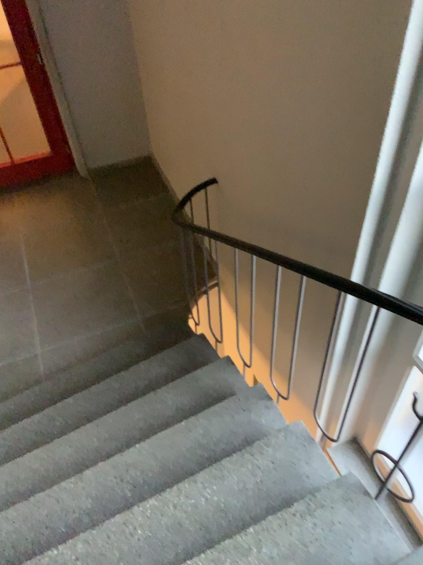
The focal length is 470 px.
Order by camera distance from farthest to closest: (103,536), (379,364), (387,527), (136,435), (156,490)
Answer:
(136,435) → (379,364) → (156,490) → (103,536) → (387,527)

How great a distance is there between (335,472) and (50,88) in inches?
153

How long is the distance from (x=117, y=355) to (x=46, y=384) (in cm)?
47

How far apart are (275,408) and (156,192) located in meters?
2.85

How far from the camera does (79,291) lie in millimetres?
3670

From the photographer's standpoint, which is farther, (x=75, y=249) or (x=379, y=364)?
(x=75, y=249)

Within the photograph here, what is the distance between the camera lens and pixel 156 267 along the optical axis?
379cm

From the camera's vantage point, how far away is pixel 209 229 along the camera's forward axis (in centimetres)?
303

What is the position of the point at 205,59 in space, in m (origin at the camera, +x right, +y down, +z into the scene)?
(-0.03, -1.17, 2.56)

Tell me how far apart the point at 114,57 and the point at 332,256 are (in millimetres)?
3205

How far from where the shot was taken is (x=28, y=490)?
214 cm

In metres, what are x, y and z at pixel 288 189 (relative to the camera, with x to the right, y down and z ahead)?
(0.34, -0.38, 2.05)

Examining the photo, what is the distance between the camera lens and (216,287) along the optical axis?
250 cm

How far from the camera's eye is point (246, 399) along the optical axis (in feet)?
7.67

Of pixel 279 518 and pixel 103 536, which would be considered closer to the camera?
pixel 279 518

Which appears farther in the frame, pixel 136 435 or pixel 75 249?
pixel 75 249

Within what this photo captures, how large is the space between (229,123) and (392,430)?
1866 millimetres

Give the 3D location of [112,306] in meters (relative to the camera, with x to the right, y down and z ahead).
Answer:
(-0.74, 0.23, 3.53)

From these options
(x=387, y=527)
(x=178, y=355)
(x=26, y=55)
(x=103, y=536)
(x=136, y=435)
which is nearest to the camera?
(x=387, y=527)

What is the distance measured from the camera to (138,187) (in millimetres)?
4570

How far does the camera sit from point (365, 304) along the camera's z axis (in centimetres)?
188

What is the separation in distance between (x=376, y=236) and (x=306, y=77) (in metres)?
0.60

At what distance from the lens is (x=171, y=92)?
347 cm
